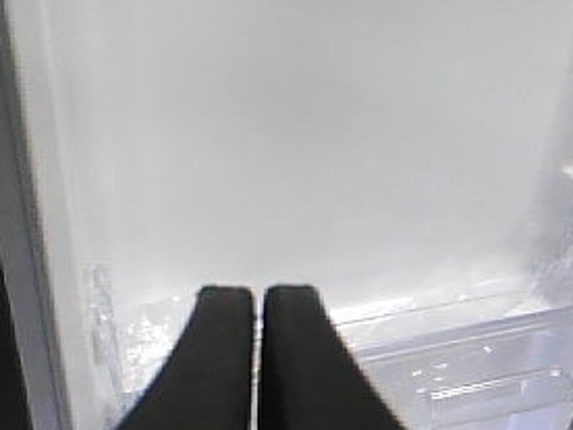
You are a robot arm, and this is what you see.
<question>Which is closer to where the photo was taken from, the point at column 183, row 401 or the point at column 490, row 7?</question>
<answer>the point at column 183, row 401</answer>
<question>Which is closer to where the photo was taken from, the point at column 366, row 406 or the point at column 167, row 273?</question>
<answer>the point at column 366, row 406</answer>
<question>Which is closer to where the photo was taken from, the point at column 1, row 219 or the point at column 246, row 408?</question>
<answer>the point at column 246, row 408</answer>
<question>Let me know the depth of the point at column 181, row 298. (in mm)</question>
<answer>526 millimeters</answer>
